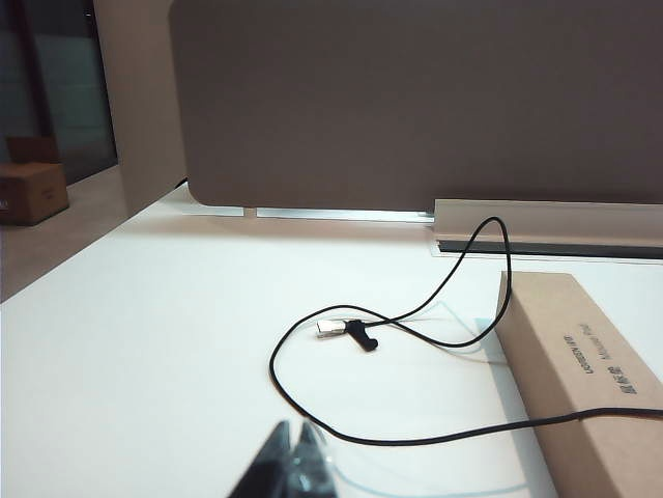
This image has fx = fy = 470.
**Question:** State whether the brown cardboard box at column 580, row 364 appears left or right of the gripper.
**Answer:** right

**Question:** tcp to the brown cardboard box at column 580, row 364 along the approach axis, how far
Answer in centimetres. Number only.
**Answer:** 18.1

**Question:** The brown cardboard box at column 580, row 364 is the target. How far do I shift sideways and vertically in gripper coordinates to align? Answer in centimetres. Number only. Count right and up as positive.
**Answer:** [17.1, -14.5]

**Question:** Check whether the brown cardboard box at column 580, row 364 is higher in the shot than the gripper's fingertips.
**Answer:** yes

